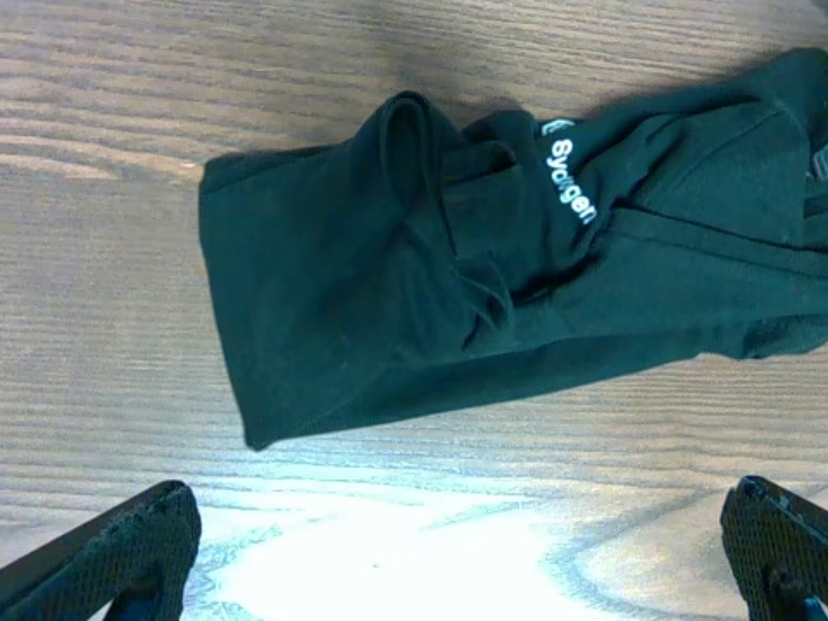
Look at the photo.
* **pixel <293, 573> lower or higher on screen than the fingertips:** lower
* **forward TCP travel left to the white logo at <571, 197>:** 25 centimeters
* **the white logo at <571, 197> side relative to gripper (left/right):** right
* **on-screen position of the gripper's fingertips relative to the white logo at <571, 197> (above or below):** below
